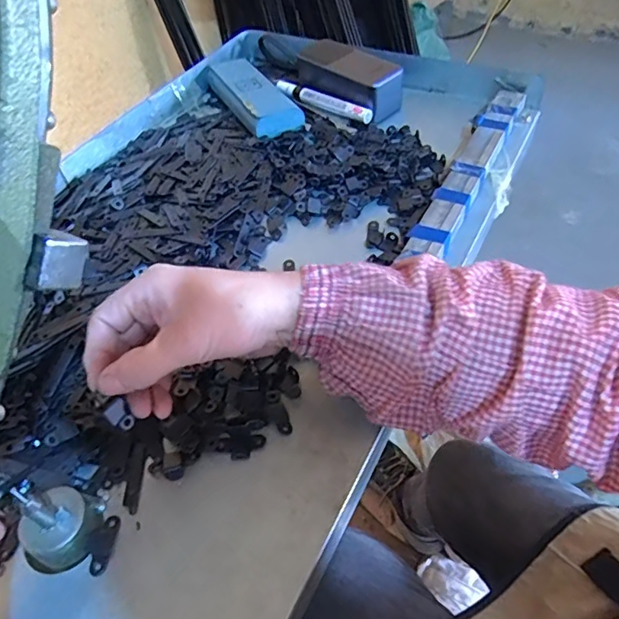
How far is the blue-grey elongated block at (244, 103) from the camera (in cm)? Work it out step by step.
Edges: (216, 64), (287, 132)
Real size across the line of sight: about 11.7 cm
Apparent size = sqrt((287 - 216)^2 + (132 - 64)^2) = 98 px
Focal length: about 530 px
Depth = focal length * real size / apparent size = 530 * 11.7 / 98 = 63.3 cm
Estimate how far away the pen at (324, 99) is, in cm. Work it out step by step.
Edges: (276, 86), (372, 118)
Real size across the line of sight: about 12.0 cm
Apparent size = sqrt((372 - 276)^2 + (118 - 86)^2) = 101 px
Depth = focal length * real size / apparent size = 530 * 12.0 / 101 = 63.0 cm
